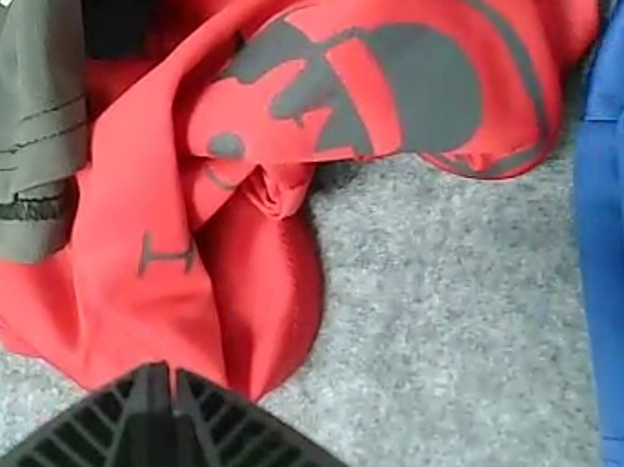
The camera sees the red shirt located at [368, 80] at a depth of 0.20 m.
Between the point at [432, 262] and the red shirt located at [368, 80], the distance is 0.07 m.
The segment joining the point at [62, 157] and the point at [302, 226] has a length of 0.08 m.
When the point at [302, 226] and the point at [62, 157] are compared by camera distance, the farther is the point at [302, 226].
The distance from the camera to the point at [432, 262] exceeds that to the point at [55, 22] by 0.04 m.
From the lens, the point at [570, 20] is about 0.23 m away.
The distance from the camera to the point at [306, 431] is 0.25 m.
